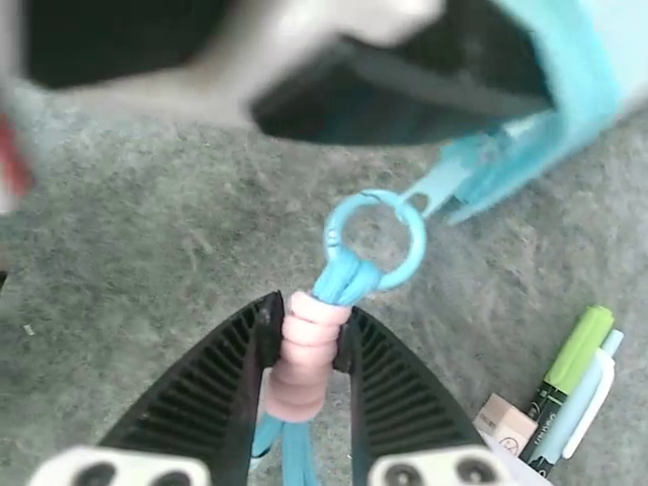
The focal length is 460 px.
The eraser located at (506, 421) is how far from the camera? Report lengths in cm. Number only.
18.7
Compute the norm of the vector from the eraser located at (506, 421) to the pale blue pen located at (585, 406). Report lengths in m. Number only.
0.038
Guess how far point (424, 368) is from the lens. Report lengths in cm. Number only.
10.2
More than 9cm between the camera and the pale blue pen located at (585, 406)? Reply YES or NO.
YES
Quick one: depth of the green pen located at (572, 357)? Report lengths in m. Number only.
0.195
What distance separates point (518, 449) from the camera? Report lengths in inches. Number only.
7.4
